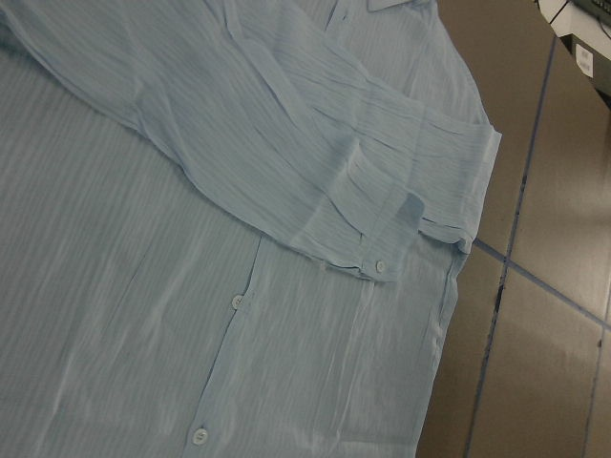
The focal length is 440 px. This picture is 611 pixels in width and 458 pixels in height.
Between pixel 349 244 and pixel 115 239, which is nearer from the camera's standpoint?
pixel 115 239

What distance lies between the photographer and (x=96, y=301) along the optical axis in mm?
312

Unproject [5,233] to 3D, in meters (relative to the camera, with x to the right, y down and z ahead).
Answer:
(-0.189, 0.001, 0.278)

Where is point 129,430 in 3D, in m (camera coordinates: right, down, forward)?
(-0.130, 0.147, 0.327)

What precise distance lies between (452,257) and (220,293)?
320 mm

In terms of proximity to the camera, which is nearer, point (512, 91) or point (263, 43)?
point (263, 43)

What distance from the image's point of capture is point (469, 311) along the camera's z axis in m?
0.592

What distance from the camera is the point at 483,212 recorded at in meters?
0.607

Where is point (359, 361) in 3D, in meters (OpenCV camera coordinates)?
(0.056, 0.137, 0.469)

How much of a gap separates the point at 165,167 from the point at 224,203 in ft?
0.184

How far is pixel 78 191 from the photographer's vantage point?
0.303 m

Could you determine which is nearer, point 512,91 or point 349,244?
point 349,244

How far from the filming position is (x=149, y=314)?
0.334 meters

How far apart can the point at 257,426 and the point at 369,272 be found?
7.34 inches

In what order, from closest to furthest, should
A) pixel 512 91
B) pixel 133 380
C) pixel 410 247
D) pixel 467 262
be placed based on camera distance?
1. pixel 133 380
2. pixel 410 247
3. pixel 467 262
4. pixel 512 91

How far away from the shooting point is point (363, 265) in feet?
1.520

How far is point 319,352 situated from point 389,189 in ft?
0.619

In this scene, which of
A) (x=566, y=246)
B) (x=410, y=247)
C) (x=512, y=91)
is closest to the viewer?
(x=410, y=247)

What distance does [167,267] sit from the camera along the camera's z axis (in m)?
0.341

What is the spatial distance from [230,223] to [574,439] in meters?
0.803

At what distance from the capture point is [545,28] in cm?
70.2

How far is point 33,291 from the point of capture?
288mm

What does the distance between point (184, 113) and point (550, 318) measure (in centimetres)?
67.7
